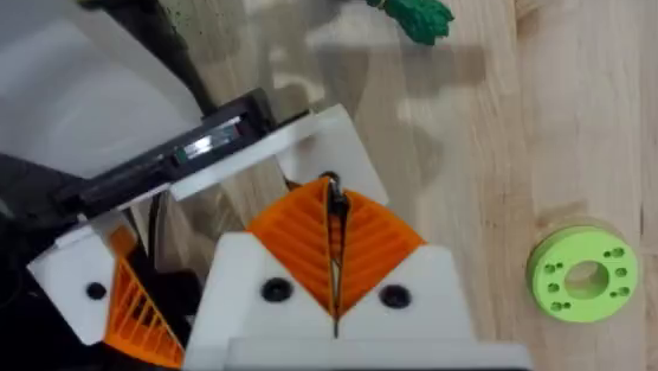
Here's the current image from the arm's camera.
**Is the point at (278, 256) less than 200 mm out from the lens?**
Yes

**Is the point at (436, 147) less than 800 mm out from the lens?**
Yes

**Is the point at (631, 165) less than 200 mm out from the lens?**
No

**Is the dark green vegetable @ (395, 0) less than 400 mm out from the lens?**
Yes

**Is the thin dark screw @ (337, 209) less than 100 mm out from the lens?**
No

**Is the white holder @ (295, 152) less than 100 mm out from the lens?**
No

